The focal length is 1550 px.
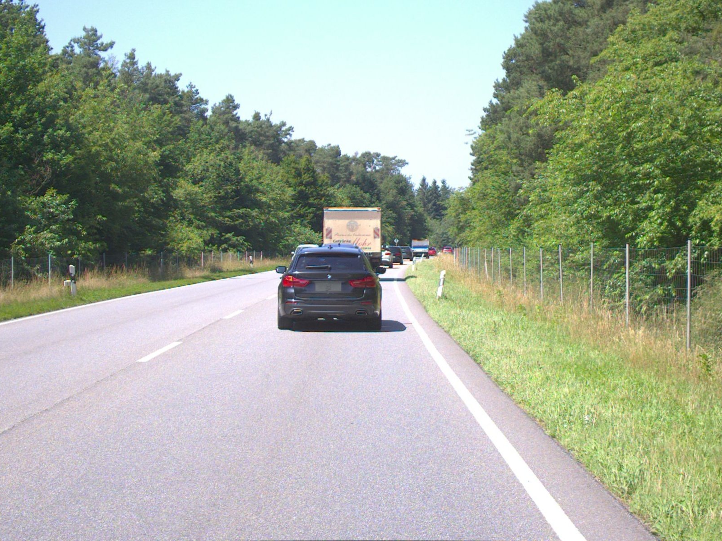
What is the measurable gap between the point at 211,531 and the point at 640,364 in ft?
37.2

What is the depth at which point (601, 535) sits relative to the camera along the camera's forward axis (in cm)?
821

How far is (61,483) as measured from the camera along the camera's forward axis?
983cm

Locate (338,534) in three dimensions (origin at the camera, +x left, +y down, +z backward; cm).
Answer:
(12, 140, -822)

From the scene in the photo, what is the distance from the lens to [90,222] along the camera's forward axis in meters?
56.3

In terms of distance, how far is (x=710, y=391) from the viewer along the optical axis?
1512 centimetres

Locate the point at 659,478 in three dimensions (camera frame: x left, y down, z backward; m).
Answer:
(-1.82, 1.26, -9.44)

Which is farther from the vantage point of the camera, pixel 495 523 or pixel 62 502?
pixel 62 502

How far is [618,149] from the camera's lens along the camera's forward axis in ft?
129

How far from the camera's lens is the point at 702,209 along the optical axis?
37.2 meters

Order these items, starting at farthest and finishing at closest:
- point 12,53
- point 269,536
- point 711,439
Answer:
point 12,53 > point 711,439 > point 269,536

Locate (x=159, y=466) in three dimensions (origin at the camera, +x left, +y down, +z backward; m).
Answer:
(1.38, 1.33, -10.53)

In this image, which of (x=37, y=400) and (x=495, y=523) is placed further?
(x=37, y=400)

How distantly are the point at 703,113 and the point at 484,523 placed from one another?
29.6m

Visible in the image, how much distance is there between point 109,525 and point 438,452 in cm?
351

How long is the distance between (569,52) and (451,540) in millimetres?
73350

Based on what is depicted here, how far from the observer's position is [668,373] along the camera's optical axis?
16.5 metres

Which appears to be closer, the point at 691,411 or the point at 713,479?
the point at 713,479

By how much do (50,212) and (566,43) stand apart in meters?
33.6

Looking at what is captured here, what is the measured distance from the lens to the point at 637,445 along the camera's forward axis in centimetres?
1101

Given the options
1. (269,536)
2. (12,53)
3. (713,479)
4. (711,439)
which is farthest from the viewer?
(12,53)

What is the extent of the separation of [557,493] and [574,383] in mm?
6169

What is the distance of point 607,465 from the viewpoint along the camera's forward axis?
10391 mm
